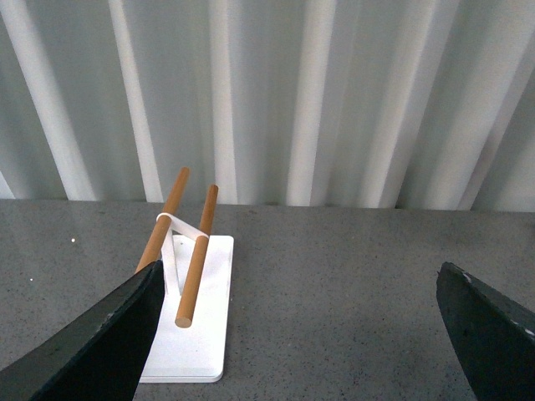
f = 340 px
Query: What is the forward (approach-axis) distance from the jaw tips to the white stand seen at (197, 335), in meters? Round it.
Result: Close to 0.19m.
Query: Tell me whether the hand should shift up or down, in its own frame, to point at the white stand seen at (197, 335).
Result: It's down.
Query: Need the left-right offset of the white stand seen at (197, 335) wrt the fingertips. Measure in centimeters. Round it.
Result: About 9cm to the left, I think.
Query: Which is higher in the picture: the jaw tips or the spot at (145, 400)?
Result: In the picture, the jaw tips appear higher than the spot at (145, 400).
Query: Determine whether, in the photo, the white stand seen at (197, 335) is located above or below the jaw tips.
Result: The white stand seen at (197, 335) appears below the jaw tips in the photo.
